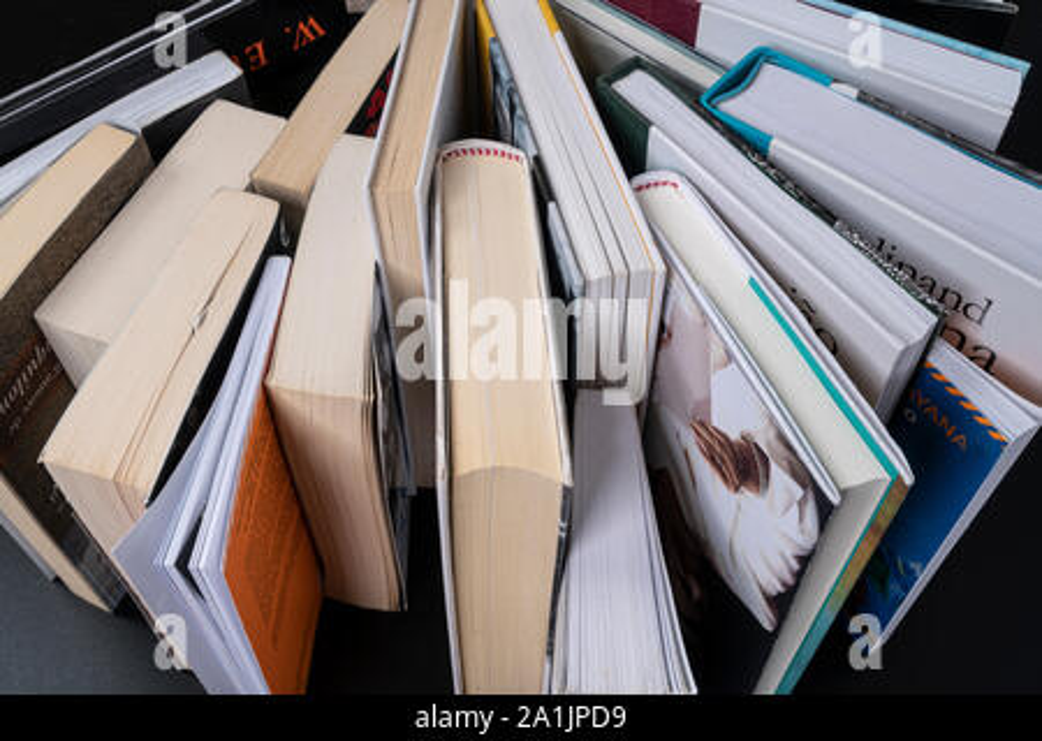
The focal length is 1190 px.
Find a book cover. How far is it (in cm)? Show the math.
Position in the image: (725, 499)
Endpoints: (674, 276), (749, 688)
Size in the image = sqrt((749 - 674)**2 + (688 - 276)**2) = 419 px
True size ~ 15.8 cm
Distance from the camera = focal length * true size / size in the image = 1190 * 15.8 / 419 = 44.9 cm
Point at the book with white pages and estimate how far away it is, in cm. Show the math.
Position in the image: (793, 413)
Endpoints: (681, 177), (834, 617)
Size in the image = sqrt((834 - 681)**2 + (617 - 177)**2) = 466 px
True size ~ 16.3 cm
Distance from the camera = focal length * true size / size in the image = 1190 * 16.3 / 466 = 41.6 cm
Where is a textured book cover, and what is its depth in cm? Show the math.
Position in the image: (274, 561)
Endpoints: (258, 394), (288, 693)
Size in the image = sqrt((288 - 258)**2 + (693 - 394)**2) = 301 px
True size ~ 11.1 cm
Distance from the camera = focal length * true size / size in the image = 1190 * 11.1 / 301 = 43.9 cm
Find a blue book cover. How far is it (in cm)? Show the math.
Position in the image: (934, 492)
Endpoints: (883, 635), (957, 387)
Size in the image = sqrt((957 - 883)**2 + (635 - 387)**2) = 259 px
True size ~ 9.2 cm
Distance from the camera = focal length * true size / size in the image = 1190 * 9.2 / 259 = 42.3 cm
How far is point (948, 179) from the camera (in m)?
0.43
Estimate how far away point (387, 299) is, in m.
0.48
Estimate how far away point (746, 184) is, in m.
0.45
